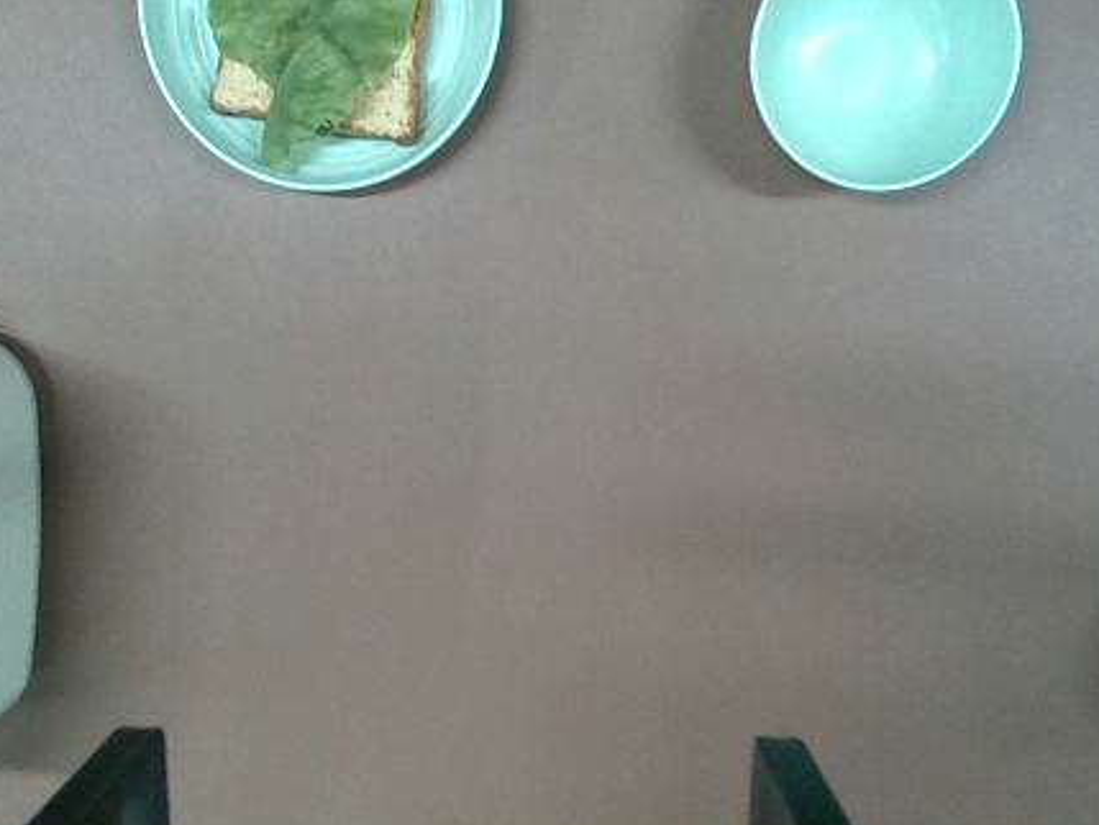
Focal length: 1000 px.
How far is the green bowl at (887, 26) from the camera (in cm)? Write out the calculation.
Actual size ≈ 13.5 cm
Opposite edges: (751, 51), (1020, 51)
Size in the image = 1020 − 751 = 269 px
Depth = focal length × actual size / size in the image = 1000 × 13.5 / 269 = 50.2 cm
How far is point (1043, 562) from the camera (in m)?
0.597
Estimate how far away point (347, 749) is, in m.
0.640
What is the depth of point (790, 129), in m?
0.525
